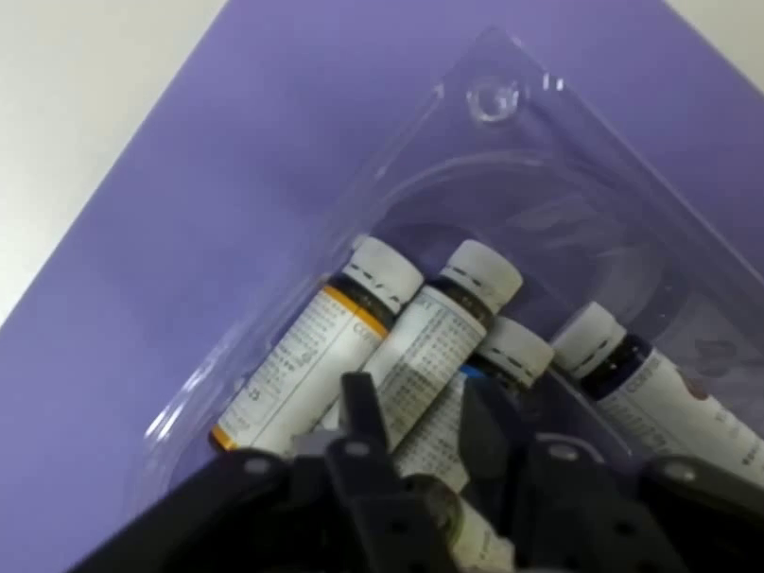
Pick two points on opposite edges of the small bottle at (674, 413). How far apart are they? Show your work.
Physical size: about 2.4 cm
Edges: (646, 447), (697, 386)
Size in the image = sqrt((697 - 646)^2 + (447 - 386)^2) = 80 px
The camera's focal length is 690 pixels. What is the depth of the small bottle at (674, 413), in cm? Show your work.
Distance = focal length * physical size / size in the image = 690 * 2.4 / 80 = 20.7 cm
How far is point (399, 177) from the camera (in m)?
0.218
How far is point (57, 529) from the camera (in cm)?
22.2
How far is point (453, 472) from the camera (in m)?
0.206
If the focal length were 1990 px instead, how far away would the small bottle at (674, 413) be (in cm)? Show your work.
Distance = focal length * physical size / size in the image = 1990 * 2.4 / 80 = 59.7 cm
